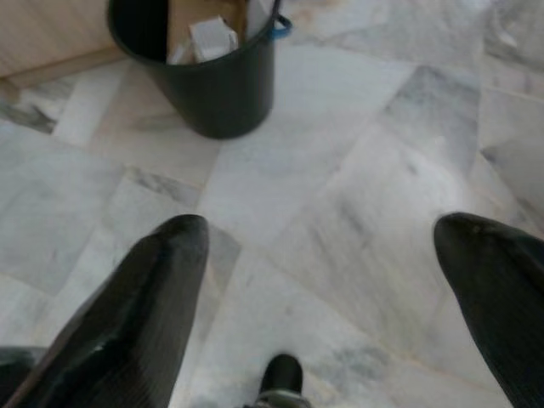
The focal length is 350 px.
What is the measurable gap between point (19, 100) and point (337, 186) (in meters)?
0.834

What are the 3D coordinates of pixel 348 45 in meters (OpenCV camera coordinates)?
(0.185, -0.382, 0.838)

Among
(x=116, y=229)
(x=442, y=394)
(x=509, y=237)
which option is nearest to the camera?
(x=509, y=237)

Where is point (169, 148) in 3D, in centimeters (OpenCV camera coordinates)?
(-23.8, -12.4, 79.5)

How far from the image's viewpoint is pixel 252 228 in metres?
0.700

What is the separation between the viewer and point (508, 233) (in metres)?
0.073

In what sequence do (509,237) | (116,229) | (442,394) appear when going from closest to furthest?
(509,237) → (442,394) → (116,229)

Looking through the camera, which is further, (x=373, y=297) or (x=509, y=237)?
(x=373, y=297)

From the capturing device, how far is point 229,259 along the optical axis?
68.2 centimetres

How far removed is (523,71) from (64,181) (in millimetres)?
1078

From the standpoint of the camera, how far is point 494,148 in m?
0.719

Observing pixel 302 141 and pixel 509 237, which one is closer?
pixel 509 237

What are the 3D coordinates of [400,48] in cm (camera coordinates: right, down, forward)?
(30.6, -36.9, 82.1)

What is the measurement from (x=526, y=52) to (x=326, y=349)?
801 millimetres

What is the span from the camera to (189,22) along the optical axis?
2.221 feet

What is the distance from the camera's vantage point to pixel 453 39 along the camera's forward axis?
32.20 inches

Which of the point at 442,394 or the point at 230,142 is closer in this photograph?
the point at 442,394

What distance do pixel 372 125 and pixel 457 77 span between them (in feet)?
0.767

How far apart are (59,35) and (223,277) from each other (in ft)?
2.074

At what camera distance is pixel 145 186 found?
76.4cm

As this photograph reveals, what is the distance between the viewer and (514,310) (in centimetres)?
6.8

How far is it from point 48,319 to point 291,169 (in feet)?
1.875

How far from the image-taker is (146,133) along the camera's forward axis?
0.818 metres
